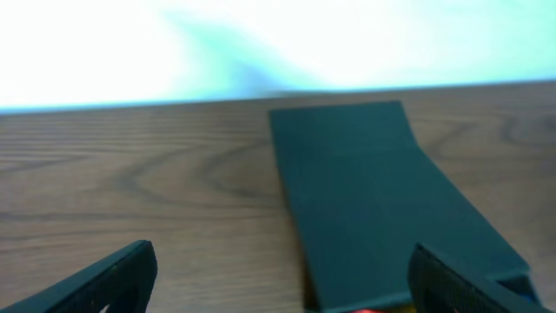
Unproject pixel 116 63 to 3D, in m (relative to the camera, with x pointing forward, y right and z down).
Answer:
(0.342, -0.200, -0.115)

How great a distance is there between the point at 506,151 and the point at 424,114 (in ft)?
0.432

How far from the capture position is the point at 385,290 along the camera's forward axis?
234mm

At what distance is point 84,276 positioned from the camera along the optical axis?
0.219 ft

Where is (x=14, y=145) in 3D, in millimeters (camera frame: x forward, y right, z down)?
(318, -303, -13)

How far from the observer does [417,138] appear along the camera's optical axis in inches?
15.66

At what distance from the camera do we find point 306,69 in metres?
0.395

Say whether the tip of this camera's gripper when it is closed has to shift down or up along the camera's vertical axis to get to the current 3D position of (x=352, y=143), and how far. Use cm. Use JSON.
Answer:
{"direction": "up", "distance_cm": 5.1}

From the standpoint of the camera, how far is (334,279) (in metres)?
0.239

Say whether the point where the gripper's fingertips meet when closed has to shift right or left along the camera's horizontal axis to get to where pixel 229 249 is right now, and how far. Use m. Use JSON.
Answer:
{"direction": "left", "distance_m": 0.054}

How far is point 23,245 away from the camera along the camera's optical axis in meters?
0.279

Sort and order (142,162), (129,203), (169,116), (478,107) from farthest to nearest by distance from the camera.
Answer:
(478,107), (169,116), (142,162), (129,203)

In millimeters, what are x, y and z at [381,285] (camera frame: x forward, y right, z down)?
(237, 86, 109)

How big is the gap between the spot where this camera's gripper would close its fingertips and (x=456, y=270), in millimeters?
52

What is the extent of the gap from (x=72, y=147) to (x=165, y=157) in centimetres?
10.7

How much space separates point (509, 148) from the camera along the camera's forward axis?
41.4 cm

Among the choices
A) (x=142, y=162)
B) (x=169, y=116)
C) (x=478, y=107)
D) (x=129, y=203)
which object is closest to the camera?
(x=129, y=203)

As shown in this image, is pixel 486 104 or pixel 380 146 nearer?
pixel 380 146

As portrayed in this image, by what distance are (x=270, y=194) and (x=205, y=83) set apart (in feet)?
0.582

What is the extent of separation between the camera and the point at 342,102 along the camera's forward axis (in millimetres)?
406

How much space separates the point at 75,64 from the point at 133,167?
14.3cm

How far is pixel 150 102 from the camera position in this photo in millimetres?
375

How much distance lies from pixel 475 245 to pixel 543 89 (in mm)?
386

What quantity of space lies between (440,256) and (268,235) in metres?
0.251

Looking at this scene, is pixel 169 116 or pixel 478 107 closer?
pixel 169 116

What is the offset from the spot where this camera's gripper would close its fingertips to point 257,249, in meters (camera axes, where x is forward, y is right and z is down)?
(0.213, -0.024, 0.067)

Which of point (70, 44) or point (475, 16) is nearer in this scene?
point (70, 44)
